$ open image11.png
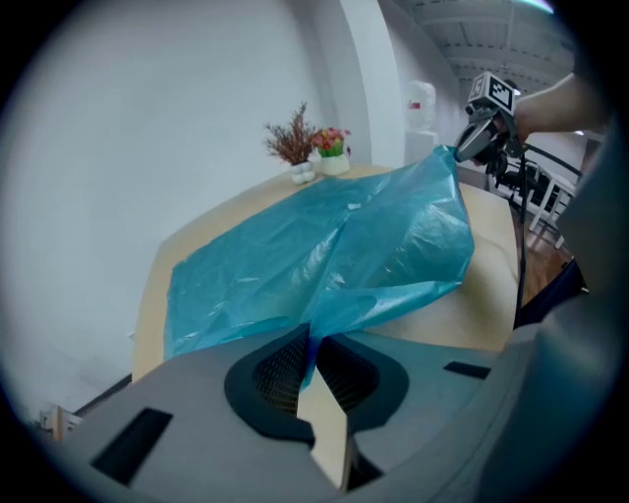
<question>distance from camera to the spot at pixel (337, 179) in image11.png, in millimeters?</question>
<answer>Roughly 510mm.</answer>
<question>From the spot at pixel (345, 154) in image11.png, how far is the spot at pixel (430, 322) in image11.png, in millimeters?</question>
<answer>approx 615mm</answer>
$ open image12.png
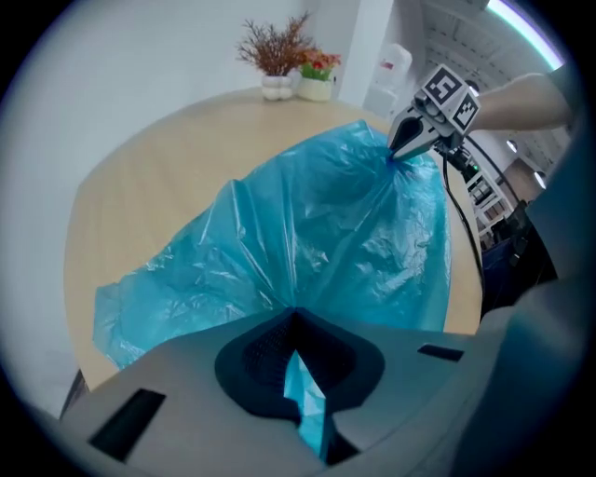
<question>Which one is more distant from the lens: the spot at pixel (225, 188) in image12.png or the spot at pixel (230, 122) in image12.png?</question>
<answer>The spot at pixel (230, 122) in image12.png sits farther back.</answer>
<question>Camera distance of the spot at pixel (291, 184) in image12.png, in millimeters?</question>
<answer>Depth: 175mm.</answer>
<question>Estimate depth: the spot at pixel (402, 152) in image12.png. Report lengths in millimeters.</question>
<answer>Depth: 199mm.</answer>
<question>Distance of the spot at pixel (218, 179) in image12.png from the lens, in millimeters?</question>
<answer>168mm.</answer>
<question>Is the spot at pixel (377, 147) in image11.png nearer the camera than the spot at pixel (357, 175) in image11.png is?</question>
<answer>no</answer>
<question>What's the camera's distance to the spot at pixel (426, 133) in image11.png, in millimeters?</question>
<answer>Roughly 925mm from the viewpoint.</answer>
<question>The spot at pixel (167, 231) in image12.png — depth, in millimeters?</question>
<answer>Close to 127mm.</answer>
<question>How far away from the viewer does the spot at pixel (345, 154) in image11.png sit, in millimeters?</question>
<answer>About 537mm.</answer>
